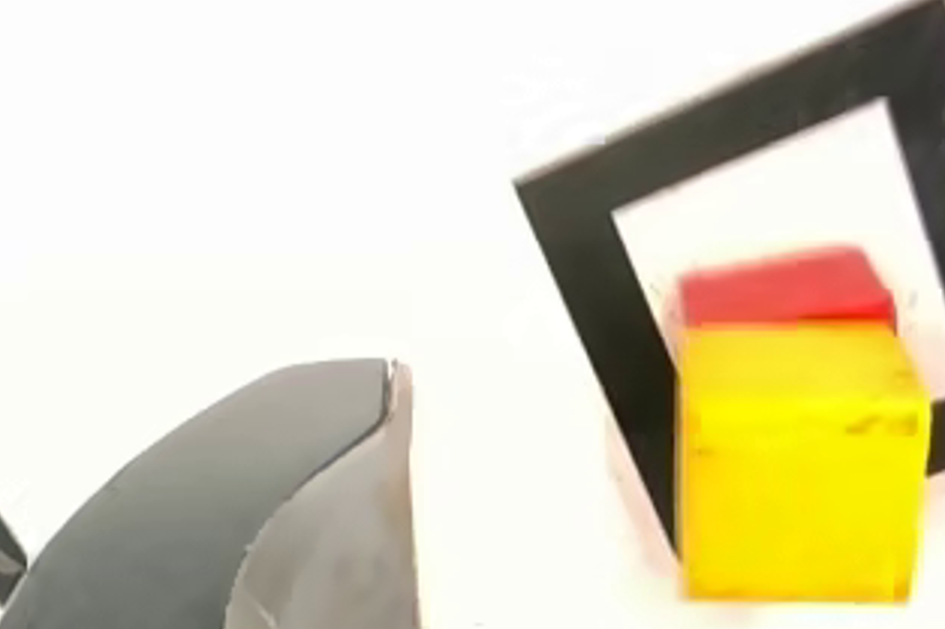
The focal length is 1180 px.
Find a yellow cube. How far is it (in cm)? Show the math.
Pixel: (805, 419)
Endpoints: (678, 461), (925, 461)
Span in the image = 925 − 678 = 247 px
Physical span ≈ 4.1 cm
Depth = focal length × physical span / span in the image = 1180 × 4.1 / 247 = 19.6 cm
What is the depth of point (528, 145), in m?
0.265
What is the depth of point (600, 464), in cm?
29.5
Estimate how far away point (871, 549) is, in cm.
20.6
